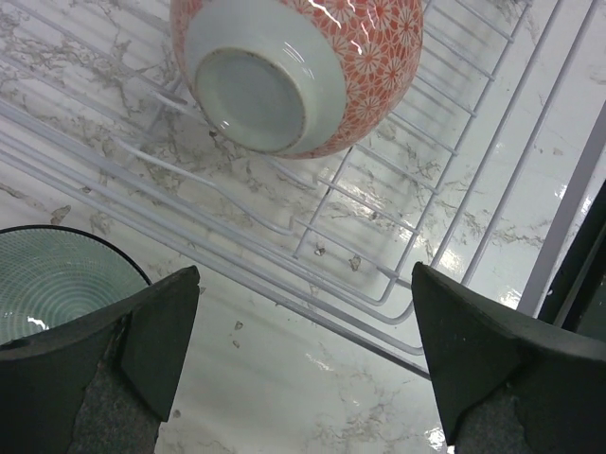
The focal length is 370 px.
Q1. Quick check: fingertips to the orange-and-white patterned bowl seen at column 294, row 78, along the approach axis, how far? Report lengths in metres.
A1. 0.041m

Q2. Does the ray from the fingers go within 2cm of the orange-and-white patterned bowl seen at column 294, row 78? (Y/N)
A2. N

